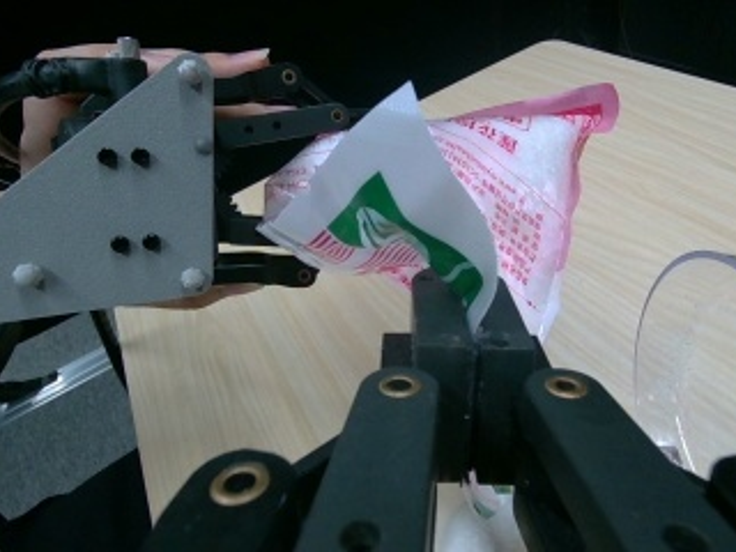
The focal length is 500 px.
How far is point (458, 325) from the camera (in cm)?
8.7
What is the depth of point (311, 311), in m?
0.390
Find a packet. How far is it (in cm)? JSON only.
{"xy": [520, 143], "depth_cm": 16.3}
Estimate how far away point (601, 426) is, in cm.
6.4
